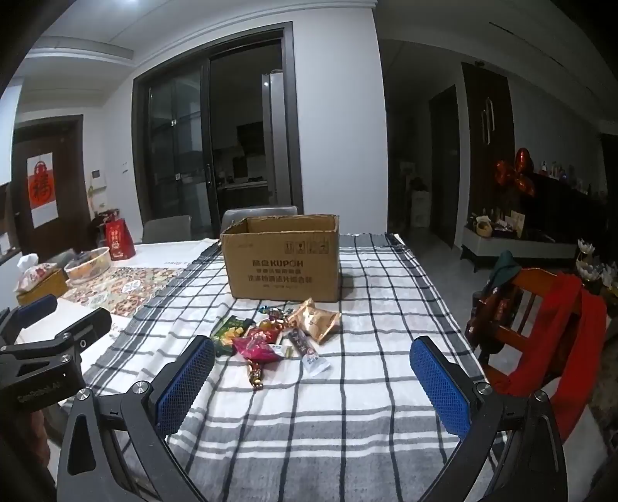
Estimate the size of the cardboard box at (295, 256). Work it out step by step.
True size ≈ 23.7 cm
Edge pixels: (222, 254), (339, 258)
Apparent size = √((339 - 222)² + (258 - 254)²) = 117 px
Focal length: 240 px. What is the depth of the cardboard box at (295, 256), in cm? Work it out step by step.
Distance from the camera = focal length · true size / apparent size = 240 · 23.7 / 117 = 48.6 cm
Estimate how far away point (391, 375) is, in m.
0.30
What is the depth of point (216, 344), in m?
0.36
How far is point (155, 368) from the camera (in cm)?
31.1
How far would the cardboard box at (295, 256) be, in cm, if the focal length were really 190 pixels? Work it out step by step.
Distance from the camera = focal length · true size / apparent size = 190 · 23.7 / 117 = 38.5 cm
